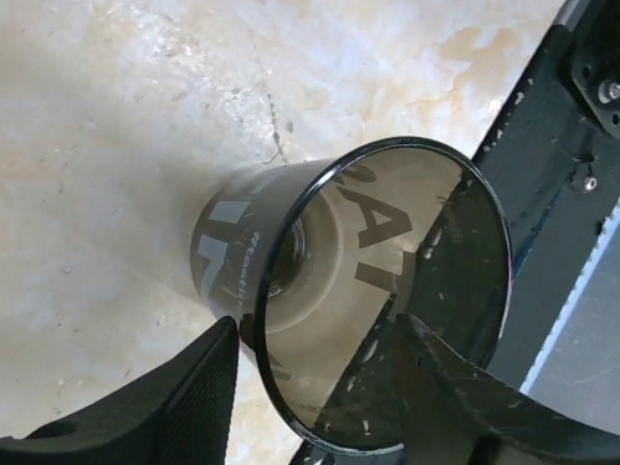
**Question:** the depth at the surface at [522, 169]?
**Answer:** Approx. 300 millimeters.

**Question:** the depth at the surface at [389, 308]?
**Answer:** Approx. 201 millimeters.

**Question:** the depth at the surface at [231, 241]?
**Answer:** Approx. 156 millimeters.

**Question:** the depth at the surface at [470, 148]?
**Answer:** Approx. 281 millimeters.

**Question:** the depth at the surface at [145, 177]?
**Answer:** Approx. 200 millimeters.

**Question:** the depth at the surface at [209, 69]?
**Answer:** Approx. 206 millimeters.

